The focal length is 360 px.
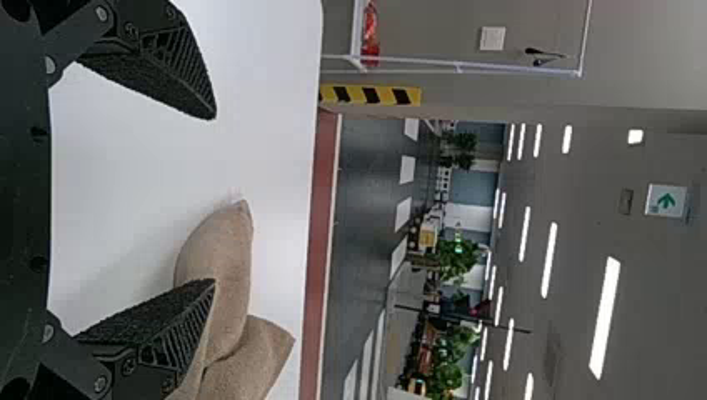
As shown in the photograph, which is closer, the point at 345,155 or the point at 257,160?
the point at 257,160

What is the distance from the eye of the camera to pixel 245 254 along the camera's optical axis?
0.410 m

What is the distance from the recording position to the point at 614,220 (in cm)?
379.9

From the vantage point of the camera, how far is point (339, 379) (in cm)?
416.8

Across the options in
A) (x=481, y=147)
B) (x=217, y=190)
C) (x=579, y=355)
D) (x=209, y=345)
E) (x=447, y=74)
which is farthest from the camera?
(x=481, y=147)

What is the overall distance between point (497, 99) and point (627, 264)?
8.508 feet

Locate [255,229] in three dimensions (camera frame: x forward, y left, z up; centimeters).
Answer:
(52.4, 14.1, -4.4)

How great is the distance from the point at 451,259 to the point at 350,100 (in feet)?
24.862

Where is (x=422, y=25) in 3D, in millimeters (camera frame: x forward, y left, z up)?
(2129, -409, 1024)

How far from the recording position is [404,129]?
6.671 m

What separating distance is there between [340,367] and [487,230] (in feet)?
31.982

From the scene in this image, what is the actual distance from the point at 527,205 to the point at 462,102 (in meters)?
7.021

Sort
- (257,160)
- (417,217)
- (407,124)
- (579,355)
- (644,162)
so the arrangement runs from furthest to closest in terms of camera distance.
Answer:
1. (417,217)
2. (407,124)
3. (579,355)
4. (644,162)
5. (257,160)

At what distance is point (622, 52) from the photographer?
181.4 centimetres

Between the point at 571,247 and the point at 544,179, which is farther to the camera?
the point at 544,179

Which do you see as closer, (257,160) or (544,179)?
(257,160)

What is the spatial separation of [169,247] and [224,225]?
0.059 metres

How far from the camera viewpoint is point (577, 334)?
448.2 cm

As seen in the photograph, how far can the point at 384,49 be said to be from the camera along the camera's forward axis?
2213mm

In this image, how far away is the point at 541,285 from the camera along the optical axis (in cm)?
626.9

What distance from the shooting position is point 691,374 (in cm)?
244.2

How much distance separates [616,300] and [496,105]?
2821 mm

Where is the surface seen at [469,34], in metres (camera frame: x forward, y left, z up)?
(2.051, -0.661, 0.940)
